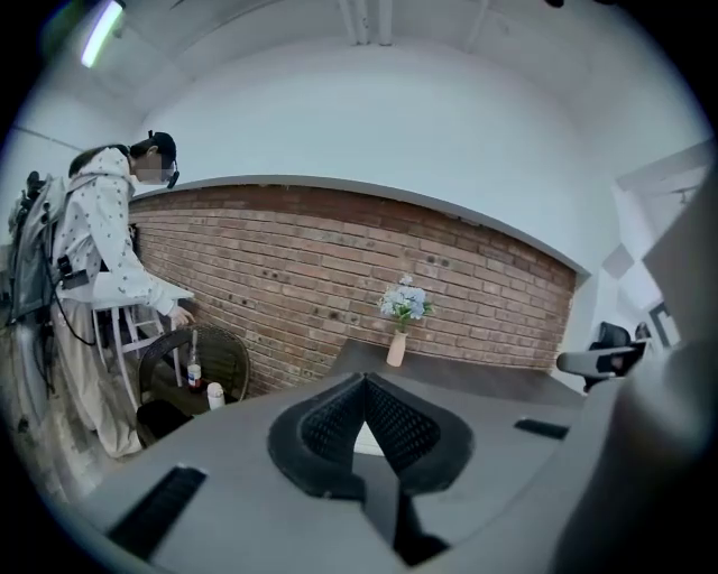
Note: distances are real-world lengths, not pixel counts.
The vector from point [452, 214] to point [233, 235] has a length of 1.16 m.
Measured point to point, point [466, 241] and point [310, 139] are 0.88 m apart.
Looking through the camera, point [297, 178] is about 0.65 m away.
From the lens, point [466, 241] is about 0.73 m away.
